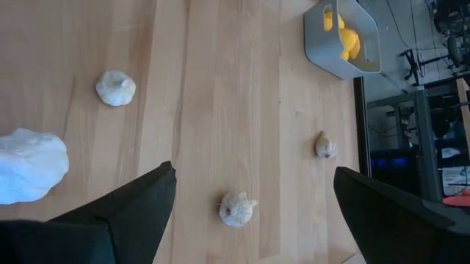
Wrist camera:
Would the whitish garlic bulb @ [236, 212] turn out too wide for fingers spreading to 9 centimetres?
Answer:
No
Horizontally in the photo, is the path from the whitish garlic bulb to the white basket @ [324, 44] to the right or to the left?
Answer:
Right
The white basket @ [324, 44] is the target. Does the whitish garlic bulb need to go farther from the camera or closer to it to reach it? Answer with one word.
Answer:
Farther
